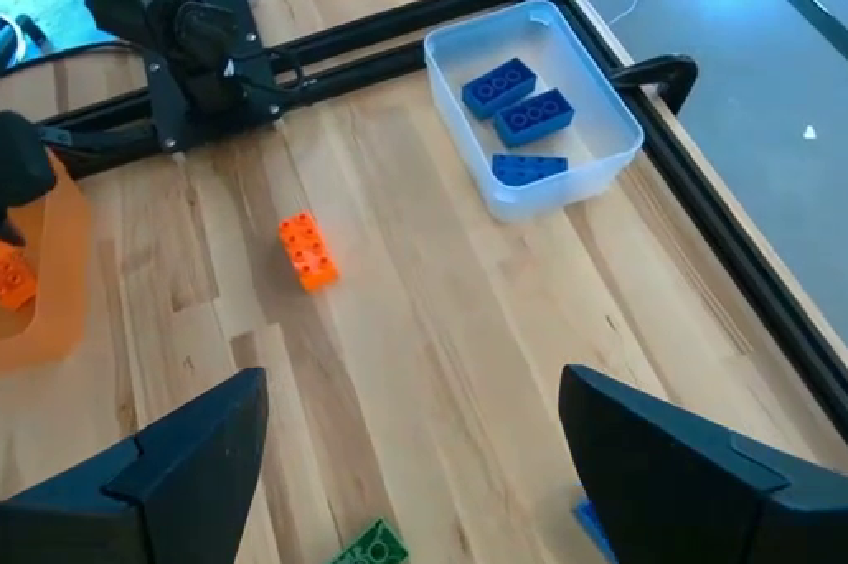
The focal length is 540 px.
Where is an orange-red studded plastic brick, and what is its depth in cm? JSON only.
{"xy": [297, 230], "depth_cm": 46.2}
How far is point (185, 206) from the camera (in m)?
0.51
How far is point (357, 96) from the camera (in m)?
0.54
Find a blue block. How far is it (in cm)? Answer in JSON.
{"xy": [528, 121], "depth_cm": 48.1}
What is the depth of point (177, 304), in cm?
46.8
